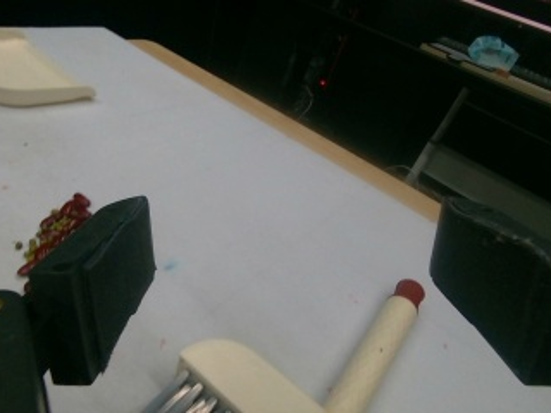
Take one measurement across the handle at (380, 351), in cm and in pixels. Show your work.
Real span ≈ 2.2 cm
Opposite edges: (361, 340), (392, 358)
Span in the image = √((392 - 361)² + (358 - 340)²) = 36 px
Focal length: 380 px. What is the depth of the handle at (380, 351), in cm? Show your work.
Depth = focal length · real span / span in the image = 380 · 2.2 / 36 = 23.2 cm
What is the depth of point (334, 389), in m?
0.218
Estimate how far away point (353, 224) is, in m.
0.367
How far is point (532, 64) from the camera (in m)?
1.516
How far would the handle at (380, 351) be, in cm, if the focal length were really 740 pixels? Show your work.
Depth = focal length · real span / span in the image = 740 · 2.2 / 36 = 45.2 cm
